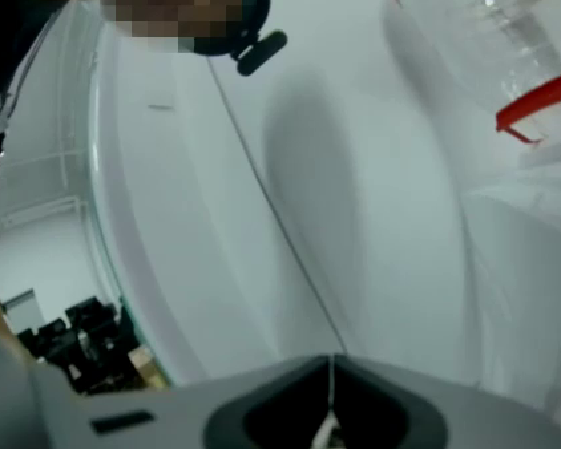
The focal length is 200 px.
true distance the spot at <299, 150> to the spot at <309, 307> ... 35.4 cm.
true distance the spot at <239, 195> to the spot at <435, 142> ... 43.4 cm.
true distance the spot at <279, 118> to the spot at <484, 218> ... 41.3 cm.
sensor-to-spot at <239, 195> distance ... 52.1 cm.
